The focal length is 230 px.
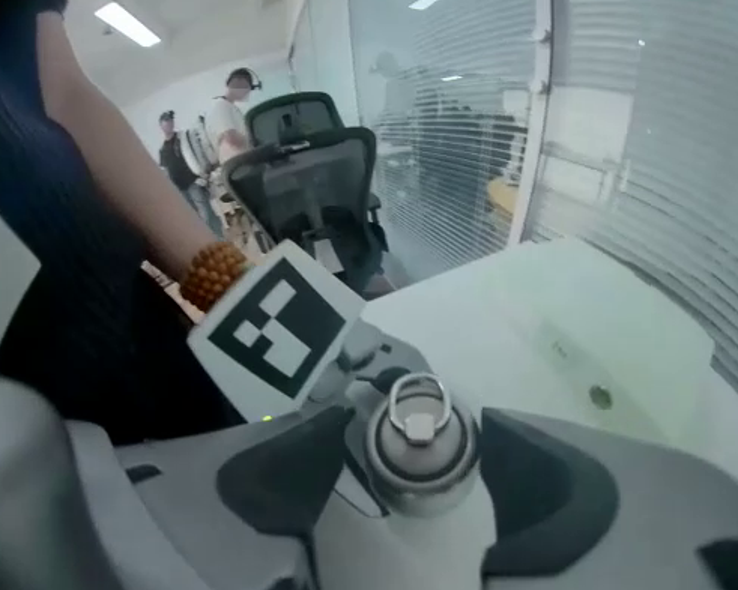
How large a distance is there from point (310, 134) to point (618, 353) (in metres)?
0.820

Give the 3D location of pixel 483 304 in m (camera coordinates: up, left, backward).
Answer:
(-0.013, -0.171, -0.312)

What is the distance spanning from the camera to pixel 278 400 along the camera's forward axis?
0.103 metres

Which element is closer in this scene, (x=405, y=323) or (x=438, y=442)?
(x=438, y=442)

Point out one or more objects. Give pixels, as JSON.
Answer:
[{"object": "lid", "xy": [418, 443]}]

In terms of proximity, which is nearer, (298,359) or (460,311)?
(298,359)

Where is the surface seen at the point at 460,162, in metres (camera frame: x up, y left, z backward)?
(0.393, -0.255, -0.572)

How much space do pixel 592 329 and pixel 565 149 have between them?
0.354 m

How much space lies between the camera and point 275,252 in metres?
0.108

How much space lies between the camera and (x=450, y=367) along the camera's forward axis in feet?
0.814

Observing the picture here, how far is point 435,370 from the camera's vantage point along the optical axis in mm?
250

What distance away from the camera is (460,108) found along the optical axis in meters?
0.478

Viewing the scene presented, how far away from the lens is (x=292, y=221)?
817 mm

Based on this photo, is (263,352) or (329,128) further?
(329,128)

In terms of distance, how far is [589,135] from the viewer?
227 mm

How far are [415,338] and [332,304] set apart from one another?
0.194 metres

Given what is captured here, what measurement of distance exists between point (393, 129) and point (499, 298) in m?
0.895

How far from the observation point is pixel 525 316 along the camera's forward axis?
24.1cm
